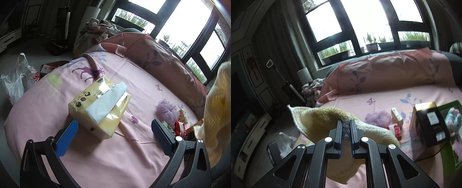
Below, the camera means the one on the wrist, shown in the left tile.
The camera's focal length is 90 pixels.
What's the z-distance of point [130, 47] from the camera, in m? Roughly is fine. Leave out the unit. 0.52
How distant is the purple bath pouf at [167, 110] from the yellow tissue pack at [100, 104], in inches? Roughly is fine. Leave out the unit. 10
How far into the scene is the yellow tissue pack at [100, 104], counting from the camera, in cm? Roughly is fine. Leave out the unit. 14
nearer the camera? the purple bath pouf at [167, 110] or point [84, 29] purple bath pouf at [167, 110]
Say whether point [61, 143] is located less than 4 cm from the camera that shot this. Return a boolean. false
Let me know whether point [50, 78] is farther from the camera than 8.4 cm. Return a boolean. true
